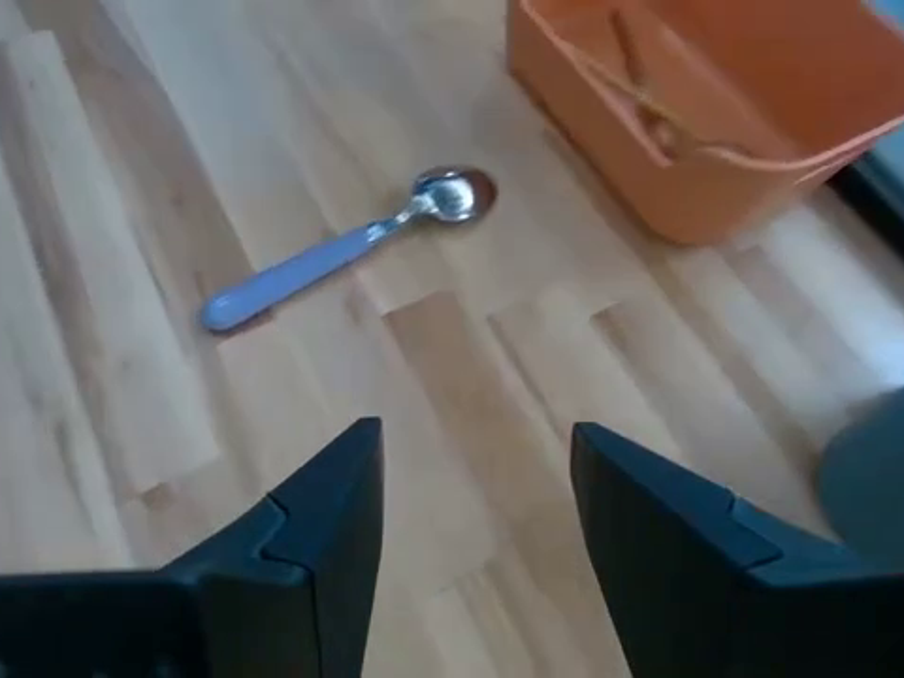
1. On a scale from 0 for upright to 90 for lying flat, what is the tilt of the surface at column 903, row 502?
12 deg
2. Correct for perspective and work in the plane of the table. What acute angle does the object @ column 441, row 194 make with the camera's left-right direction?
41 deg
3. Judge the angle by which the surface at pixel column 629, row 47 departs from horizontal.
3 deg
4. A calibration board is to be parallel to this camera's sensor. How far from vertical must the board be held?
63 deg
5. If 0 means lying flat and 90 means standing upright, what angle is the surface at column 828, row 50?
84 deg
